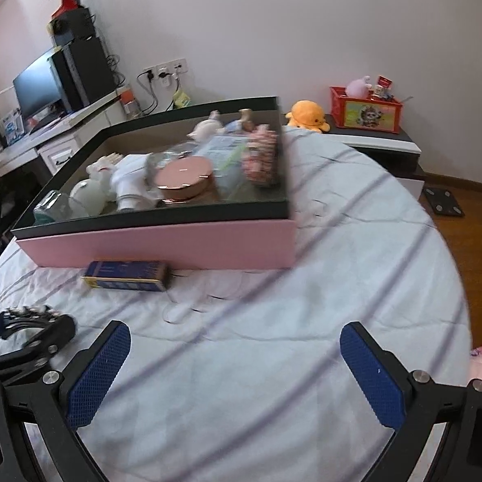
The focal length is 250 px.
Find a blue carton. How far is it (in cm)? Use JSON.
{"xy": [126, 275], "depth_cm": 18.3}
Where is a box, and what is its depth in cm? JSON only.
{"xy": [165, 247], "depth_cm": 17.4}
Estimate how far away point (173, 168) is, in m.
0.187
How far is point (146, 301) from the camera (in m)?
0.179
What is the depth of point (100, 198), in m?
0.243
